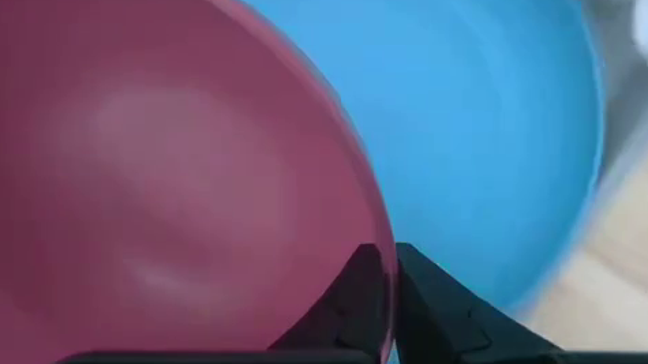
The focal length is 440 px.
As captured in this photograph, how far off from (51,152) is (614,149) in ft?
0.815

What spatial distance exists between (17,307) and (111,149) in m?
0.062

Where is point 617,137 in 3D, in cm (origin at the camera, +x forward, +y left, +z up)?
(22.2, -15.2, 2.3)

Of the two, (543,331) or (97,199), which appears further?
(543,331)

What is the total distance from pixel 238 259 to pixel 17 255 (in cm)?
7.3

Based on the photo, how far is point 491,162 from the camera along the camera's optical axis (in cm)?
24.2

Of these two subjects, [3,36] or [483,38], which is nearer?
[3,36]

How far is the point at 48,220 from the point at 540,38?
227mm

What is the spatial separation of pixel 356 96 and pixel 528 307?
0.155m

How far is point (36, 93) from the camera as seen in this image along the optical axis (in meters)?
0.132

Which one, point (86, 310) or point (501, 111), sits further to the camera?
point (501, 111)

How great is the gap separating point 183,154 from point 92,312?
0.208 ft

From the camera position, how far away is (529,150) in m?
0.232

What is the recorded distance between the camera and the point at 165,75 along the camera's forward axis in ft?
0.411

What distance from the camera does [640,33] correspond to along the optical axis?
0.202 m

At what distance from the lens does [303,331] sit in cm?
6.4

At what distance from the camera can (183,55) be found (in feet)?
0.390

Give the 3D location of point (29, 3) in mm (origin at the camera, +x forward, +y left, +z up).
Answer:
(112, 73, 44)

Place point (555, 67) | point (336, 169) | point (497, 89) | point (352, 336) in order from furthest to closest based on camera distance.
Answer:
point (497, 89) > point (555, 67) > point (336, 169) > point (352, 336)

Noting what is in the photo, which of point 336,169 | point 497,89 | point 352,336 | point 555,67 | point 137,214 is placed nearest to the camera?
point 352,336

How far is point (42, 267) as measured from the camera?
14.8cm

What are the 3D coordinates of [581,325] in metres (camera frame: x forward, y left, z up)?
(0.242, -0.146, -0.081)

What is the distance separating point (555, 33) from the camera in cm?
21.2
